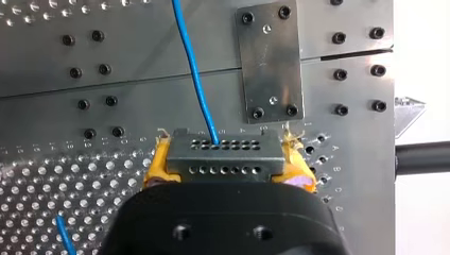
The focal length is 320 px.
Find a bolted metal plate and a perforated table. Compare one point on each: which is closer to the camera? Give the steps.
Bolted metal plate: pixel (269, 64), depth ≈ 29.6 cm
Perforated table: pixel (53, 159), depth ≈ 34.2 cm
Depths: 29.6 < 34.2
Answer: bolted metal plate
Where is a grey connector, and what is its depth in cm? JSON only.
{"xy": [222, 152], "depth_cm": 11.8}
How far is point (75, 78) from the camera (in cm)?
31.3
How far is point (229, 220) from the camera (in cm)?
7.7
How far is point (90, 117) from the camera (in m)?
0.32
